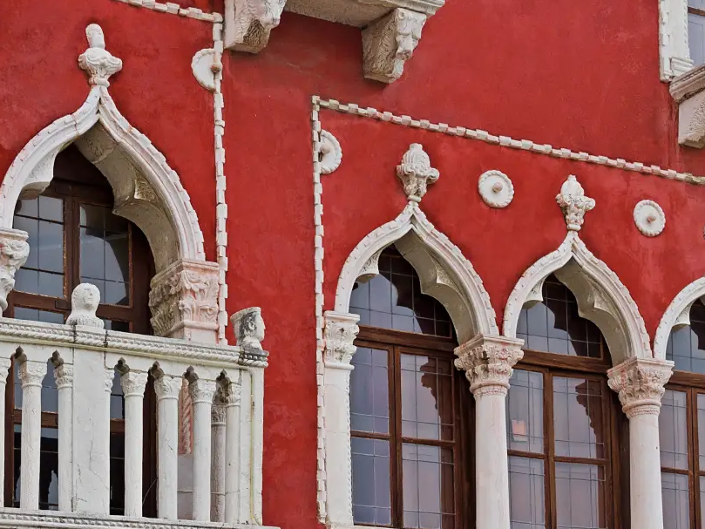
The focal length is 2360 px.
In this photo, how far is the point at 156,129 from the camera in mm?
12649

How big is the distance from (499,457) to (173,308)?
2190mm

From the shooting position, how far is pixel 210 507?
38.6 ft

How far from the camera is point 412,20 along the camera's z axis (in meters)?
13.4

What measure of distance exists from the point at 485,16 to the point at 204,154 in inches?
90.9

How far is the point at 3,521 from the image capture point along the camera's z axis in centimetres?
1105

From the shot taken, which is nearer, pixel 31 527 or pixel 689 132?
pixel 31 527

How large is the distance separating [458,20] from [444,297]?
5.55 ft

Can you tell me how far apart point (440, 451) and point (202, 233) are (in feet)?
6.68

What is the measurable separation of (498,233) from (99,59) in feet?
9.04

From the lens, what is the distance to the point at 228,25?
1303cm

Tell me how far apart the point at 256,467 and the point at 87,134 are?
2.05m

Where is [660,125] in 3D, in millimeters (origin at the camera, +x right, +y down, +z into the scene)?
(1909, -866, 14722)

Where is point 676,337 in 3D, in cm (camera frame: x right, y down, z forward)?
(200, 45, 1463)

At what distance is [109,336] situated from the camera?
11548 mm

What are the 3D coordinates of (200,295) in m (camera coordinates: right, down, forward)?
(-0.81, 0.17, 12.53)

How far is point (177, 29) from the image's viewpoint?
42.4ft

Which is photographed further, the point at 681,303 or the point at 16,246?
the point at 681,303

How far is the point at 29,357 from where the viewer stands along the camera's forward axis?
11361 mm

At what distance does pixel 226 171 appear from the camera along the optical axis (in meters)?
12.9

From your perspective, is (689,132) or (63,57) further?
(689,132)
